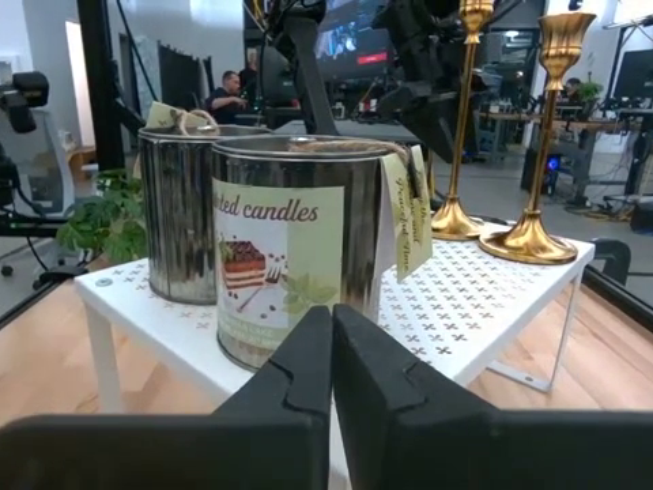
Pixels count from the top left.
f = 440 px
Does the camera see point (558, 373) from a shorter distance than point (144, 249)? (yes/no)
yes
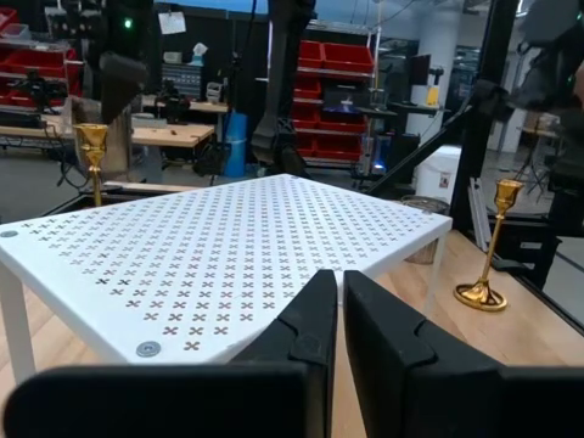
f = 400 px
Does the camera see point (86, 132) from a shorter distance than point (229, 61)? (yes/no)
yes
